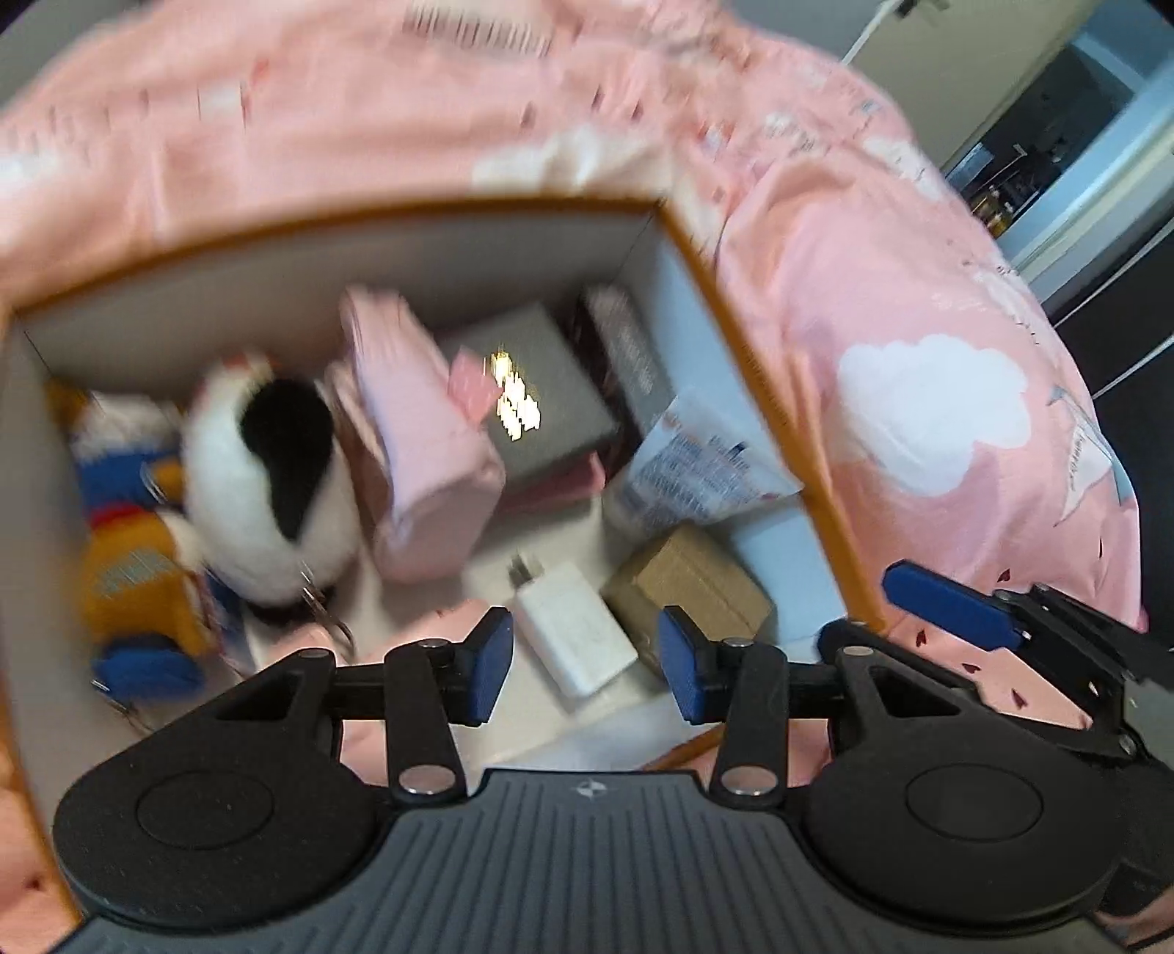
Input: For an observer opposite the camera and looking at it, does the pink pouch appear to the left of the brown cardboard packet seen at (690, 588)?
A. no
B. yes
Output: A.
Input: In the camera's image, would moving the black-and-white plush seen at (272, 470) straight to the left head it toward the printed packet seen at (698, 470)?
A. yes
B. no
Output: B.
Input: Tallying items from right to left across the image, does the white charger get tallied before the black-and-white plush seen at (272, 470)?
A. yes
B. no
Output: A.
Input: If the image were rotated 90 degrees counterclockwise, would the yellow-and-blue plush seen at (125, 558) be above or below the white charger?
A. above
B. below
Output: B.
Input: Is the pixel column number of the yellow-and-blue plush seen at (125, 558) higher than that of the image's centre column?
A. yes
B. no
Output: B.
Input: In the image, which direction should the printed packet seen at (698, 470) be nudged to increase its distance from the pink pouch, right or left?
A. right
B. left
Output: A.
